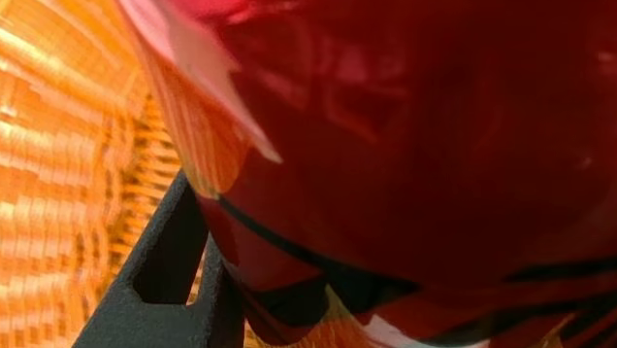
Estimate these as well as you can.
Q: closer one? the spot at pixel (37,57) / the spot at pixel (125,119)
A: the spot at pixel (37,57)
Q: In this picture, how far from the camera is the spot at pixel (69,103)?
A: 22.5cm
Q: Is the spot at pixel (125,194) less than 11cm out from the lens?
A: no
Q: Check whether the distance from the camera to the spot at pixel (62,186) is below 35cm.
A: yes
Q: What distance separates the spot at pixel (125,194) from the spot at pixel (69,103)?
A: 4.1cm
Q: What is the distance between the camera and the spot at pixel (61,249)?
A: 22.4cm
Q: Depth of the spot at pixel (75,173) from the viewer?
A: 22.9cm
